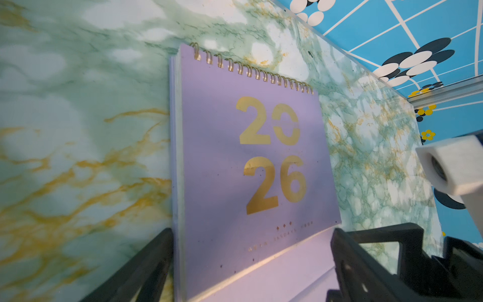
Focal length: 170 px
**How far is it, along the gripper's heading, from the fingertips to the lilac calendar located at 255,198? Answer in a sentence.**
Depth-wise, along the approach, the lilac calendar located at 255,198 lies in front of the fingers by 32mm.

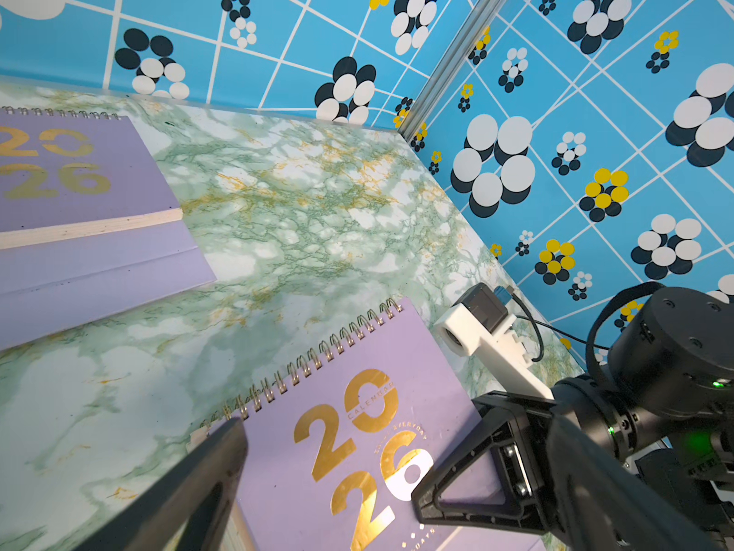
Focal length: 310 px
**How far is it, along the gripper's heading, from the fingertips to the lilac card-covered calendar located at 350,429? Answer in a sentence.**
Depth-wise, along the approach, the lilac card-covered calendar located at 350,429 lies in front of the fingers by 68mm.

